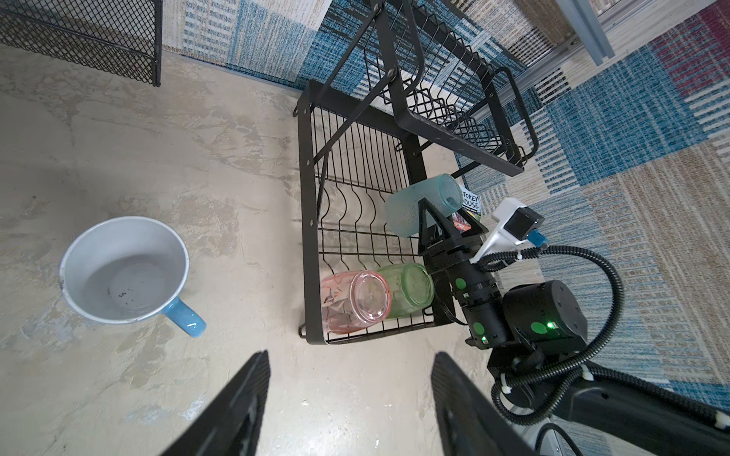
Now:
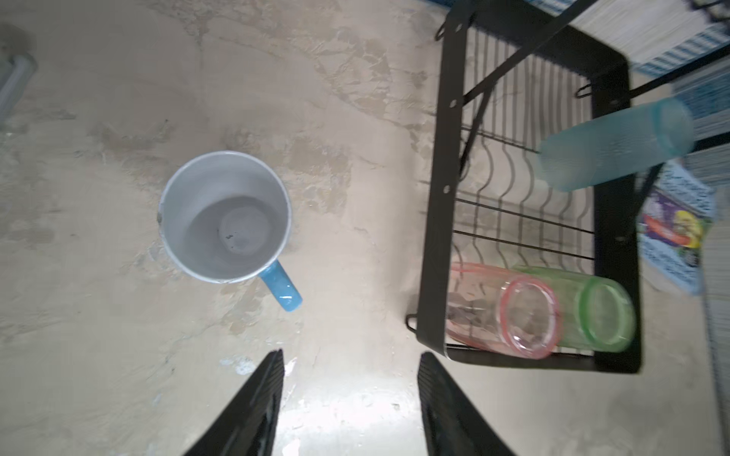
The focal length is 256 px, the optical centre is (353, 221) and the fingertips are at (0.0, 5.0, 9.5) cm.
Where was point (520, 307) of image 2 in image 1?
[364, 292]
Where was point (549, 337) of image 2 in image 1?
[386, 308]
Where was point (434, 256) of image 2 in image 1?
[310, 275]
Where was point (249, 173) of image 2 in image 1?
[142, 233]
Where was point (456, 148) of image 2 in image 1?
[314, 195]
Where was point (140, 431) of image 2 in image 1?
out of view
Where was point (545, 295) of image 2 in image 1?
[379, 280]
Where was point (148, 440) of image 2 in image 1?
out of view
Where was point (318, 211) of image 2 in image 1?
[212, 255]
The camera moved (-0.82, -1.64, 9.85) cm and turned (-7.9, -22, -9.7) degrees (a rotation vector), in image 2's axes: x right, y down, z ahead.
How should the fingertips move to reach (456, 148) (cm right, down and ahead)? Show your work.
In image 1: (314, 195)
Lens distortion: small
Corrected for the turn = (314, 195) rotated by (7.9, 22, 9.7) degrees = (422, 160)
Disparity in x = 422 - 456 = -34 px
Pixels from centre = 422 - 353 = 69 px
Depth = (focal length × move right - pixels from centre × move ahead) / disparity = (256 × (-0.82) - 69 × 9.85) / (-34) = (-209.92 - 679.65) / (-34) = -889.57 / (-34) = 26.2 cm
Right of the camera ≈ 10.7 cm
Down from the camera ≈ -7.1 cm
Offset = (right, down, depth) - fingertips = (10.7, -7.1, 26.2) - (0.0, 5.0, 9.5) = (10.7, -12.1, 16.7) cm
Between the fingers? no
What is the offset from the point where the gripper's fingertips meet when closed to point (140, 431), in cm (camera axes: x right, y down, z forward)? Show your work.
In image 1: out of view, so can't triangulate
Depth by eye ≈ 22.5 cm
Right of the camera ≈ -18.7 cm
Down from the camera ≈ 17.4 cm
Offset = (right, down, depth) - fingertips = (-18.7, 17.4, 22.5) - (0.0, 5.0, 9.5) = (-18.7, 12.4, 13.0) cm
Between the fingers? no
